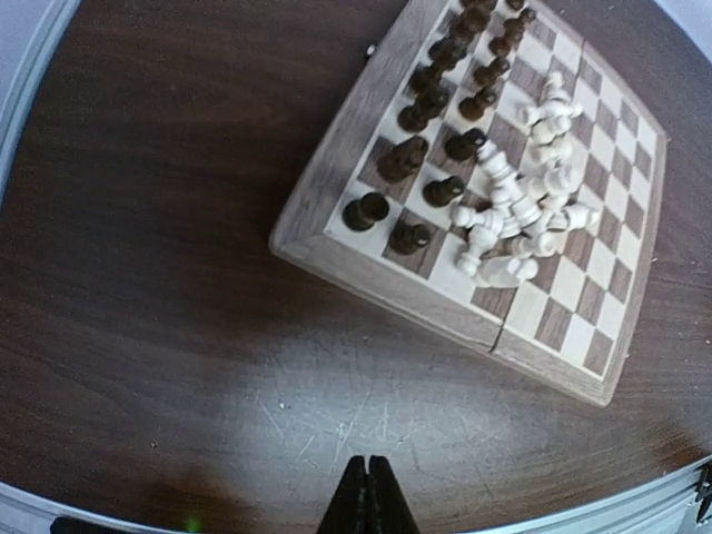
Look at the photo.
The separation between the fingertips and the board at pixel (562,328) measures 0.195 m.
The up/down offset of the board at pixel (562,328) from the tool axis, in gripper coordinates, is 0.041 m down.
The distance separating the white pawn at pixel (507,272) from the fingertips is 0.128 m.
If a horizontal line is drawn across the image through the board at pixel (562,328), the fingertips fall below it.
